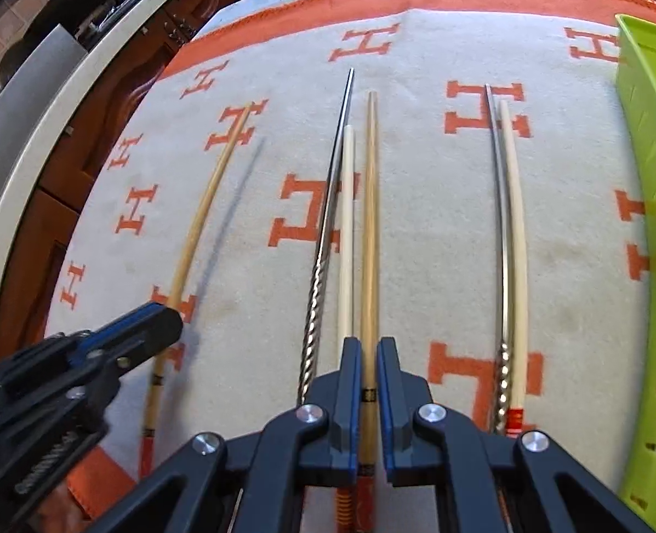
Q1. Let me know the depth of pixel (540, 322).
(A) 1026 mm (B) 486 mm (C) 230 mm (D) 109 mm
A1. D

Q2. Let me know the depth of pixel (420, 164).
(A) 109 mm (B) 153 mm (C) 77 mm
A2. B

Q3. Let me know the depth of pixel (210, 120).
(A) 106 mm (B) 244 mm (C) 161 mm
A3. B

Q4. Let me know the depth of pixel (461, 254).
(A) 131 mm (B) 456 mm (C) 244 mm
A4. A

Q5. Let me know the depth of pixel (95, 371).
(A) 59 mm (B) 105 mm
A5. B

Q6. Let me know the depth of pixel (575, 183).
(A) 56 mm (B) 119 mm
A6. B

